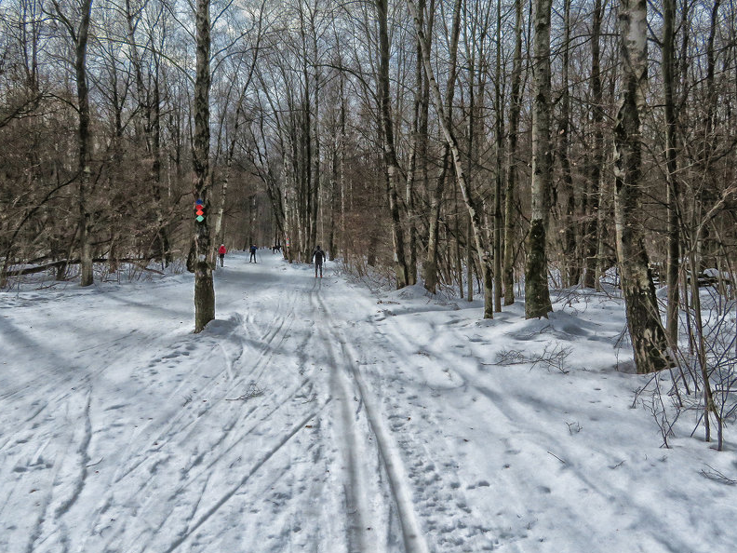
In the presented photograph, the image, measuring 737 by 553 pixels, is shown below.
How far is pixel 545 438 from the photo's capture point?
417 centimetres

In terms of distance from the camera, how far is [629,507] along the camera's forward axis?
311cm

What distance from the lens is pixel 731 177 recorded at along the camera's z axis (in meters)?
5.93

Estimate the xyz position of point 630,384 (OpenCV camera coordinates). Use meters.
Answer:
(2.83, 1.16, 5.08)

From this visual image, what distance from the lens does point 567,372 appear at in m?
5.67

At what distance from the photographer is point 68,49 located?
20.3 m

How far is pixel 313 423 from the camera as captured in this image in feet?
15.5

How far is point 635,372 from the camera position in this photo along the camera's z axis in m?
5.37

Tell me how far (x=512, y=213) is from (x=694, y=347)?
19.6 ft

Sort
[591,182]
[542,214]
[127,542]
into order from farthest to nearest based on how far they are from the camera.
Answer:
[591,182] → [542,214] → [127,542]

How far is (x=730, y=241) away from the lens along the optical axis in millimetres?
5231

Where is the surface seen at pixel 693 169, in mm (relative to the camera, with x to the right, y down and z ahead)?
(2589, -851, 3615)

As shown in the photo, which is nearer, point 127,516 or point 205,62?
point 127,516

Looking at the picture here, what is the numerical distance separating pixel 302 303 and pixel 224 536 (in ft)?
33.5

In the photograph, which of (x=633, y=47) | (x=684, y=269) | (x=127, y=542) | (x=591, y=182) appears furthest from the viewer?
(x=591, y=182)

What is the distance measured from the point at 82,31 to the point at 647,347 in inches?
707

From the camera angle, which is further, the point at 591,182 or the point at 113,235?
the point at 113,235

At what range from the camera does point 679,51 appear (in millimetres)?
14519

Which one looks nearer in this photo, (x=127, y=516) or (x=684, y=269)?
(x=127, y=516)

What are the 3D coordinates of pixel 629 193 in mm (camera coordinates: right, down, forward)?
(2906, -932, 5090)

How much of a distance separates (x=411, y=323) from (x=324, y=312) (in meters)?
2.94

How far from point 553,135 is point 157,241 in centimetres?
1954

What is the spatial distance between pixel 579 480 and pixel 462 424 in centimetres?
132
